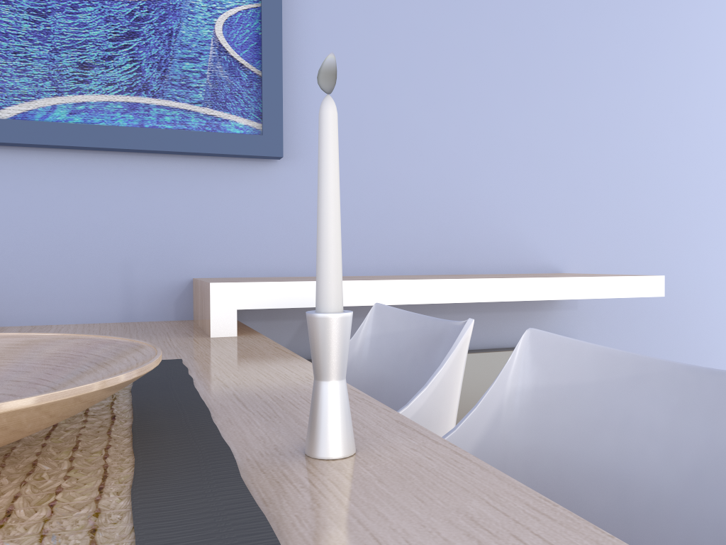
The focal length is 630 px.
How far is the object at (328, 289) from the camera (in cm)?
54.8
